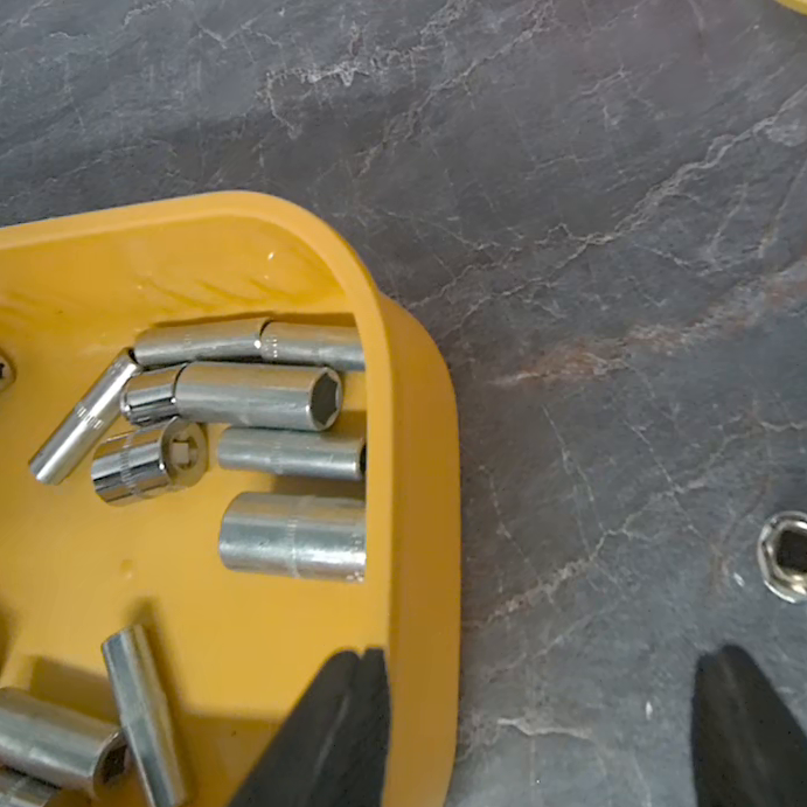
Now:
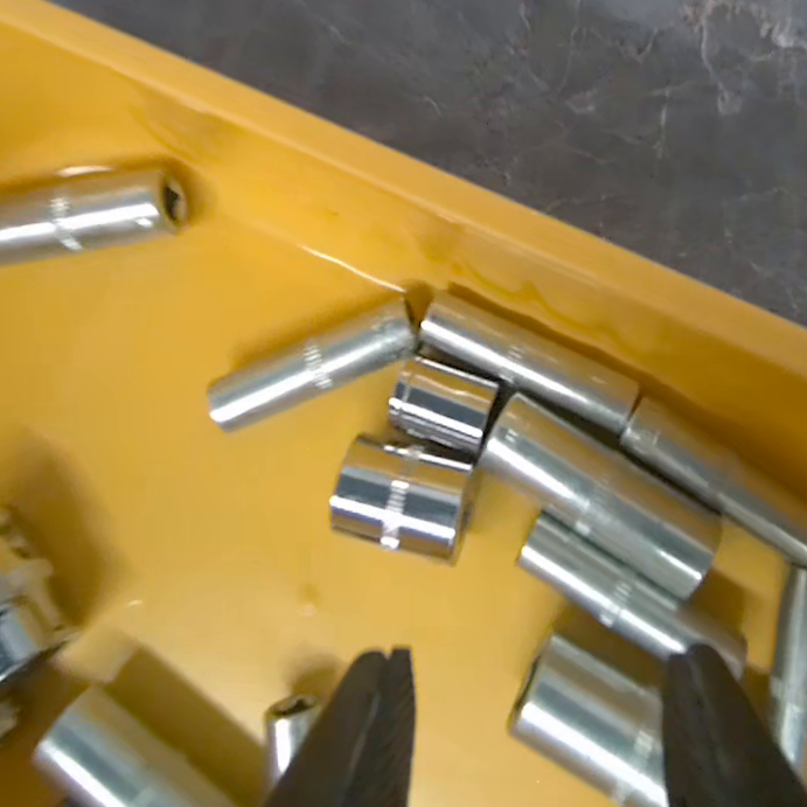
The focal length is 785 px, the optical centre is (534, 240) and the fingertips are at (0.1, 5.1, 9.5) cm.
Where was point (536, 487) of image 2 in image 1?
[214, 410]
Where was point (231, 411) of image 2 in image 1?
[46, 469]
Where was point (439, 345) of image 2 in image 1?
[147, 360]
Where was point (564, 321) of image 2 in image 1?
[214, 306]
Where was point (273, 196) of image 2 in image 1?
[51, 330]
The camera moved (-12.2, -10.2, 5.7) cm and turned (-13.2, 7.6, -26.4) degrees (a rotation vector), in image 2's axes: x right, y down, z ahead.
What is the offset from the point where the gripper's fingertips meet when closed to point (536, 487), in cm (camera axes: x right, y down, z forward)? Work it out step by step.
Same point in image 1: (214, 410)
Lens distortion: small
With the camera's turn undone = (214, 410) rotated by (13.2, -7.6, 26.4) degrees = (84, 43)
Shift in x = 84 - 536 = -452 px
Pixels from centre = 84 - 534 = -450 px
Depth = (focal length * move right - pixels from centre * move ahead) / shift = (785 * (-12.2) - (-450) * 5.7) / (-452) = (-9577 - (-2565)) / (-452) = -7012 / (-452) = 15.5 cm
Right of the camera ≈ 0.0 cm
Down from the camera ≈ 4.6 cm
Offset = (right, down, depth) - fingertips = (0.0, 4.6, 15.5) - (0.1, 5.1, 9.5) = (-0.1, -0.5, 6.0) cm
Is that point where the fingertips would close? no
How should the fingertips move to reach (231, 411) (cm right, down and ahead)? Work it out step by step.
Same point in image 1: (46, 469)
Lens distortion: small
With the camera's turn undone = (46, 469) rotated by (13.2, -7.6, 26.4) degrees = (-121, 16)
Shift in y = 16 - 411 = -395 px
Pixels from centre = 16 - 240 = -224 px
Depth = (focal length * move down - pixels from centre * move ahead) / shift = (785 * (-10.2) - (-224) * 5.7) / (-395) = (-8007 - (-1276.8)) / (-395) = -6730.2 / (-395) = 17.0 cm
Right of the camera ≈ -6.6 cm
Down from the camera ≈ 3.5 cm
Offset = (right, down, depth) - fingertips = (-6.6, 3.5, 17.0) - (0.1, 5.1, 9.5) = (-6.7, -1.6, 7.5) cm
Is that point where the fingertips would close? no
